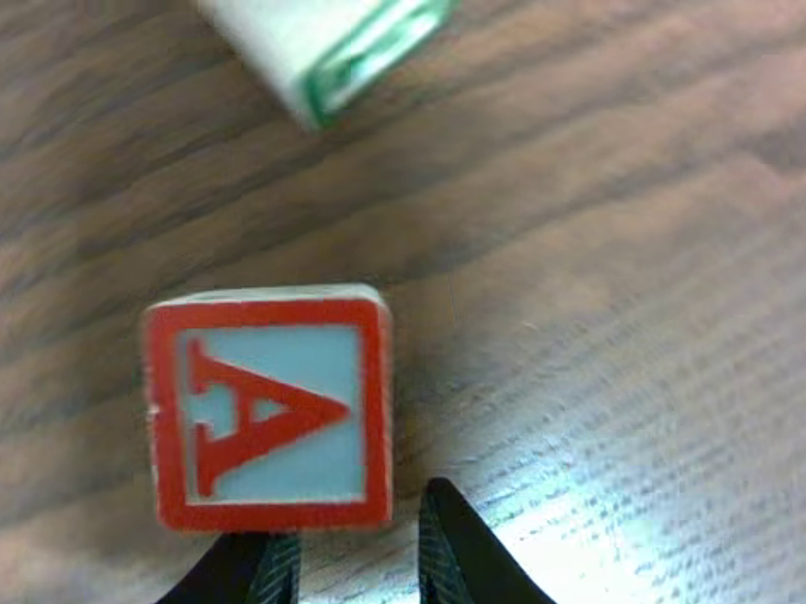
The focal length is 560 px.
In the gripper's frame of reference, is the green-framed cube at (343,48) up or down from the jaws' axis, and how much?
7.1 centimetres up.
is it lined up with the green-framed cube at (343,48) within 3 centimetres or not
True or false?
False.
